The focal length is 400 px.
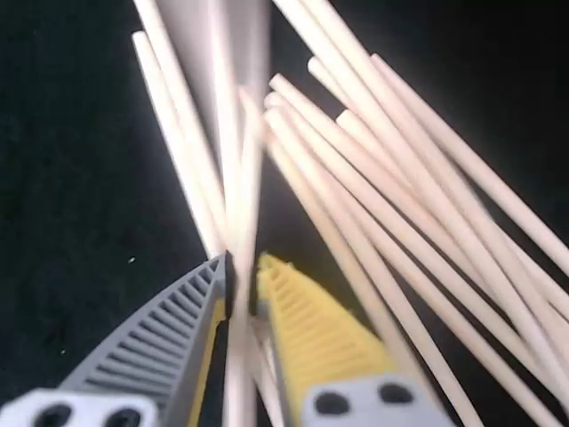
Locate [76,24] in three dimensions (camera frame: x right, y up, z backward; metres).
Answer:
(-0.058, 0.054, -0.119)

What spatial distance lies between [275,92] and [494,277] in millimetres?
86

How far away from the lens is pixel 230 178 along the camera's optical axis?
0.393 feet

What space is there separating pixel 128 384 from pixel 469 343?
10.3cm

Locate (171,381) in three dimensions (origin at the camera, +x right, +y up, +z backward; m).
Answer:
(-0.021, -0.035, -0.082)

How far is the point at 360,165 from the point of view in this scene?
0.120m

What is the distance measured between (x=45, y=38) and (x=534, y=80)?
150 millimetres

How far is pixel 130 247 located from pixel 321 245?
6.0 centimetres

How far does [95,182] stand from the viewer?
0.412 ft

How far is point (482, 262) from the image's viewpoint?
0.121 m

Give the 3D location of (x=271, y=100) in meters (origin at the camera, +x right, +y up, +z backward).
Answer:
(-0.001, 0.032, -0.122)

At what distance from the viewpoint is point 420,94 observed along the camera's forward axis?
12.6cm

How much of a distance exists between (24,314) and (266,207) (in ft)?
0.282

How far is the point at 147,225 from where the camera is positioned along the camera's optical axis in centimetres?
12.7

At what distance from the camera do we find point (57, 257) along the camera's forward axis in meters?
0.129

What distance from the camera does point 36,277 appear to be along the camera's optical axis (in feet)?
0.425

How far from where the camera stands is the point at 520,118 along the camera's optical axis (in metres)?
0.129
